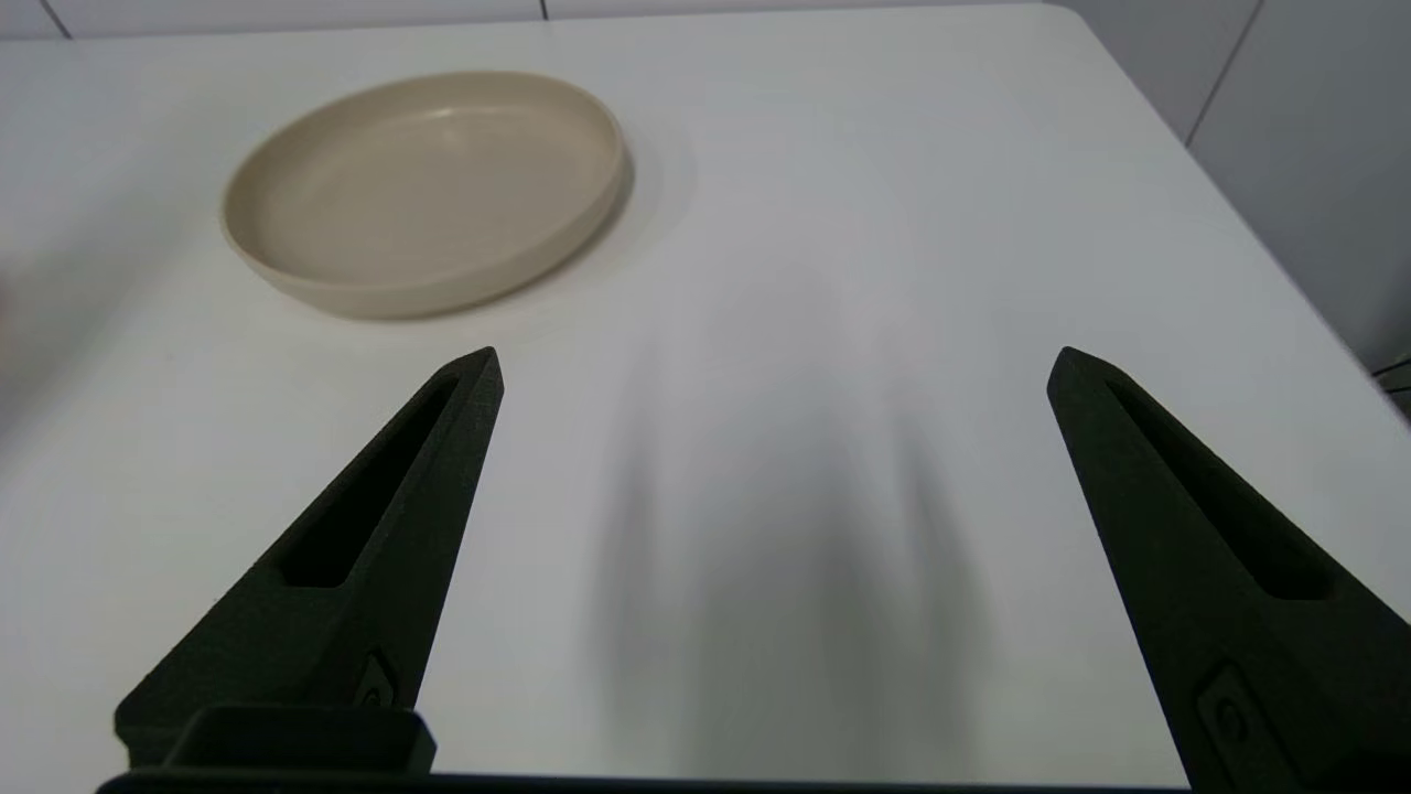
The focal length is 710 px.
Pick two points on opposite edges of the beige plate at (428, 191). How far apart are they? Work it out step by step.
Real size ≈ 20.4 cm
Edge pixels: (232, 245), (621, 143)
Size in pixels = √((621 − 232)² + (245 − 143)²) = 402 px
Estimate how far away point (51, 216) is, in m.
0.422
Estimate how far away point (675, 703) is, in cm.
21.7
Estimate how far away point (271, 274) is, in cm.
32.1
